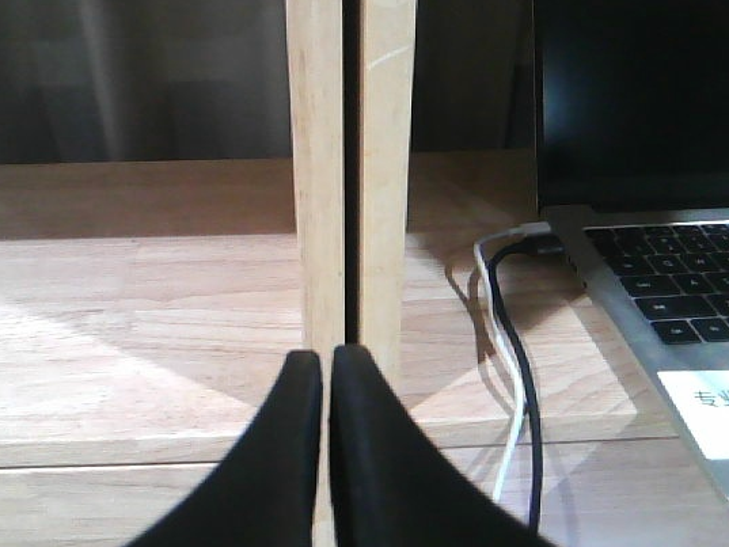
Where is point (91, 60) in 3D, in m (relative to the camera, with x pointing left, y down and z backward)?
(0.252, -0.197, -0.598)

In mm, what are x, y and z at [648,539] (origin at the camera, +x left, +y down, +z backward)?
(-148, 139, -374)

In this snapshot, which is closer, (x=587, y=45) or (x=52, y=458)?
(x=52, y=458)

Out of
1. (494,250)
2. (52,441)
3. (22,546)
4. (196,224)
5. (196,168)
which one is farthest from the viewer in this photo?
(196,168)

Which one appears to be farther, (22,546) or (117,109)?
(117,109)

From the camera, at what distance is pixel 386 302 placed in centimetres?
27.5

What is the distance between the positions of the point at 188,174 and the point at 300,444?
474mm

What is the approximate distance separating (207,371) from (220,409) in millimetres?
28

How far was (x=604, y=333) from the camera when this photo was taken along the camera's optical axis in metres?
0.37

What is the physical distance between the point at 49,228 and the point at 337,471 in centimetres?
42.8

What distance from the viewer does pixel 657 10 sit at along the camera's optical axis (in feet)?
1.44

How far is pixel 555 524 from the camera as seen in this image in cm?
36.1

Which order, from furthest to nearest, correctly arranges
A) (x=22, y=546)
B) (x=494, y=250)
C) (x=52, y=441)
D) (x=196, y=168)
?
1. (x=196, y=168)
2. (x=494, y=250)
3. (x=22, y=546)
4. (x=52, y=441)

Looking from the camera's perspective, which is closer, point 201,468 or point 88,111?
point 201,468

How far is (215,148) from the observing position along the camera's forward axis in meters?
0.66

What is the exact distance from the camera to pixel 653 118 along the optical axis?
1.485 feet

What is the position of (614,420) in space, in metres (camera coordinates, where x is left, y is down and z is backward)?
(-0.115, 0.067, -0.325)

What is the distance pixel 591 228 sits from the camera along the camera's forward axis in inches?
17.09

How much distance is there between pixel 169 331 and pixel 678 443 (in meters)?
0.26

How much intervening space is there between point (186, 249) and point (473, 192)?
216mm

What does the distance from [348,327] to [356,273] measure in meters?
0.03

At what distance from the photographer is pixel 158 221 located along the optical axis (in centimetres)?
46.4

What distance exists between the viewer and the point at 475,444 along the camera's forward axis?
0.33m
